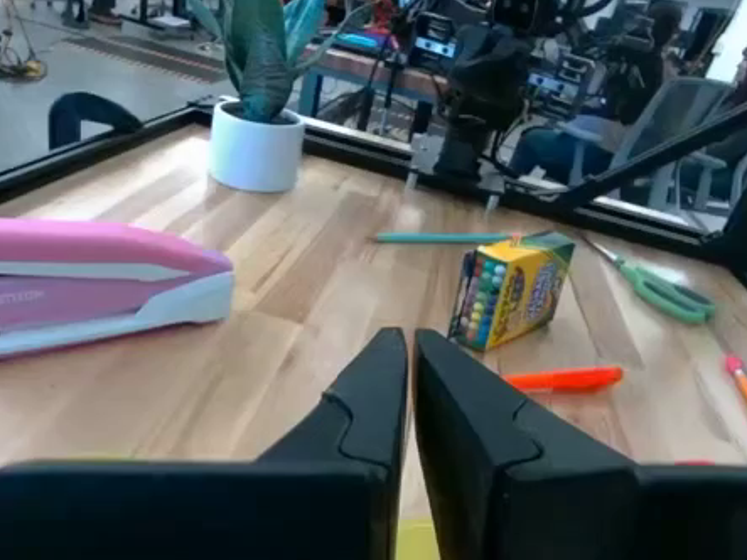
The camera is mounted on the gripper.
- Seen from the wrist camera, if the gripper carried a box over to the pink stapler, which way would the gripper move, right or left?
- left
- If the gripper's shell got scuffed by the pink stapler, which side, right or left in the camera's view, would the scuff least likely be on?
- right
